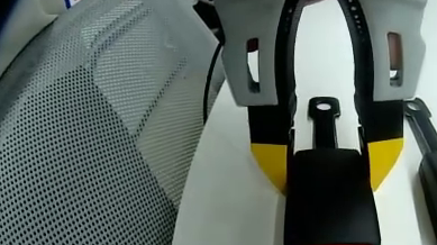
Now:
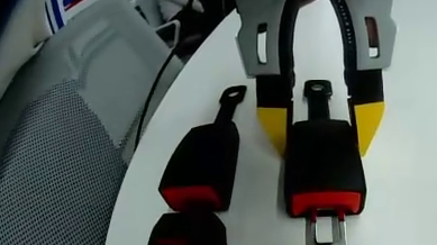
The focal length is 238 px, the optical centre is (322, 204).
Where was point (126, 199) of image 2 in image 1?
[195, 232]
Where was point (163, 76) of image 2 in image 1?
[214, 70]
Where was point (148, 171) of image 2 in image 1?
[225, 194]
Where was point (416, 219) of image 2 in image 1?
out of view
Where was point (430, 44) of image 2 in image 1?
out of view
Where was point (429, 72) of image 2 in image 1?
out of view
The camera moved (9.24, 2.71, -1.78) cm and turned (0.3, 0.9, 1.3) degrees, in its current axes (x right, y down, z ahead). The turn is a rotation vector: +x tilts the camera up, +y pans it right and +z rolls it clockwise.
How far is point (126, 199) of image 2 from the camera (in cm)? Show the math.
Same point in image 1: (195, 232)
Lens distortion: too large to triangulate
Depth ≈ 16.7 cm
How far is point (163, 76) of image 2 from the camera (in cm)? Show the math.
Same point in image 1: (214, 70)
Lens distortion: too large to triangulate
Depth ≈ 25.0 cm
